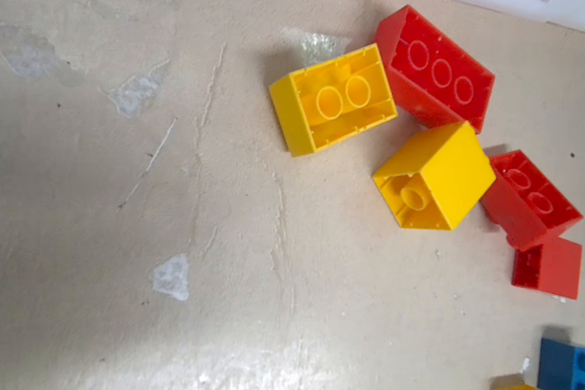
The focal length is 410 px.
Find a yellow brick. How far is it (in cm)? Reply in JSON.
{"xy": [434, 181], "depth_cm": 18.0}
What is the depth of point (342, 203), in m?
0.198
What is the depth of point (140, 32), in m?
0.163
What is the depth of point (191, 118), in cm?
17.0
